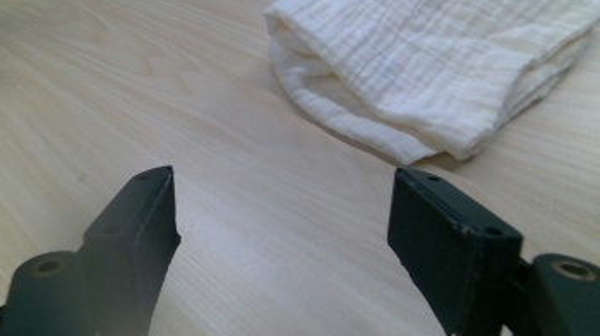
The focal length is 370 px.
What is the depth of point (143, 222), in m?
0.076
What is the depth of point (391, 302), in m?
0.154
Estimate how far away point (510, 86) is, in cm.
19.1
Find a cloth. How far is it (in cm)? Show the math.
Position in the image: (417, 59)
Endpoints: (273, 67), (572, 65)
Size in pixels = √((572 - 273)² + (67 - 65)²) = 299 px
Physical size ≈ 16.6 cm
Distance from the camera = focal length × physical size / size in pixels = 370 × 16.6 / 299 = 20.5 cm
